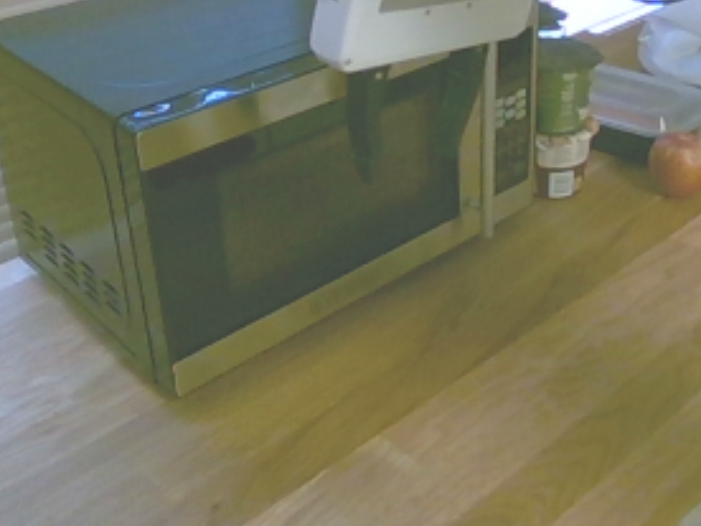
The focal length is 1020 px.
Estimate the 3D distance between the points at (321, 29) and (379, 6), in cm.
4.2
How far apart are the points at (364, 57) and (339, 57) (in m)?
0.021
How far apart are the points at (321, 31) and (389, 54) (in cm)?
5.3
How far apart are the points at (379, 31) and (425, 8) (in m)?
0.044
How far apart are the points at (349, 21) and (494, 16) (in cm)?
15.0
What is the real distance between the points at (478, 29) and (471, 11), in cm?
2.0
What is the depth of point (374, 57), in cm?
69.2
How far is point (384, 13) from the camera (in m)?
0.683
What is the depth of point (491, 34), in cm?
77.9
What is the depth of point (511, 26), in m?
0.793
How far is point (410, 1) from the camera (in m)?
0.701
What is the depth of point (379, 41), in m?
0.689
